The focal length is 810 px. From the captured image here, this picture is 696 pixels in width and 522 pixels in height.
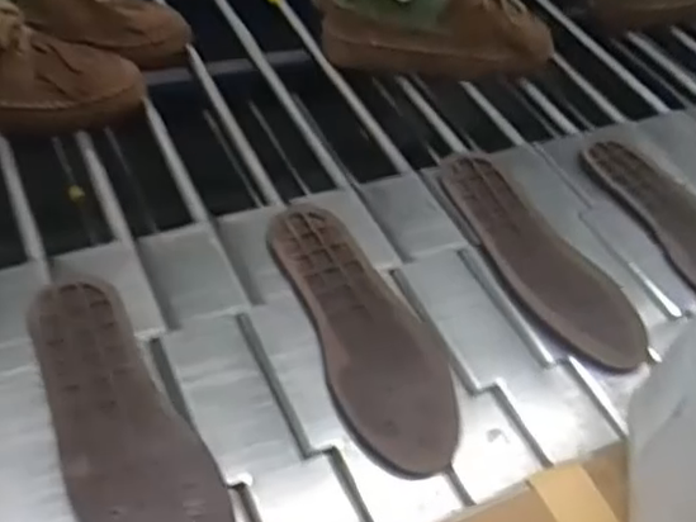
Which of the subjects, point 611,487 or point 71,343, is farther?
point 71,343

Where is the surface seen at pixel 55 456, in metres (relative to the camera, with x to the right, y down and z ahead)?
(-0.176, 0.117, 0.492)

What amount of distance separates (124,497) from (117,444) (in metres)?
0.036

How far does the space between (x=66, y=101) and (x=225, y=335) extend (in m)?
0.263

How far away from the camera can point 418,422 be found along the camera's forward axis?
53.4 cm

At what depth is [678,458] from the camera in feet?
1.297

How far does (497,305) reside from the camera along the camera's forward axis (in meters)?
0.622

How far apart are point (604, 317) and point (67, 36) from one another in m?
0.522

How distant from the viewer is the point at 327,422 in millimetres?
534

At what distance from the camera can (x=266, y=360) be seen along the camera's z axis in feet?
1.848

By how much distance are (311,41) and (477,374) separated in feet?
1.381

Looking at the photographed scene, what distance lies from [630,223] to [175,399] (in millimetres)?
408

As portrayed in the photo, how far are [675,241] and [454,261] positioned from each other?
0.621 feet

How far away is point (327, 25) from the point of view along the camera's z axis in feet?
2.621

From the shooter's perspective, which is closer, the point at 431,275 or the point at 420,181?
the point at 431,275

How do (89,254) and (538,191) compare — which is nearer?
(89,254)

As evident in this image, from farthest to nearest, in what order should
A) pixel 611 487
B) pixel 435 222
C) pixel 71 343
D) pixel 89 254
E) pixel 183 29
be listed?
pixel 183 29 → pixel 435 222 → pixel 89 254 → pixel 71 343 → pixel 611 487

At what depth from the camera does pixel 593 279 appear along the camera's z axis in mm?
637

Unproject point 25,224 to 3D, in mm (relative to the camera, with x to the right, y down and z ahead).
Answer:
(-244, -27, 622)

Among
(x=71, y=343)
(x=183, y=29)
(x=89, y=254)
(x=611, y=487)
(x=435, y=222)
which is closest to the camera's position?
(x=611, y=487)

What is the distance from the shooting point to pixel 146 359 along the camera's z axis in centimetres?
54.6

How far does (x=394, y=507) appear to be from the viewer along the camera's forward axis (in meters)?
0.503

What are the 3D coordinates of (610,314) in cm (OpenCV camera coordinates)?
(19.9, 4.1, 61.4)
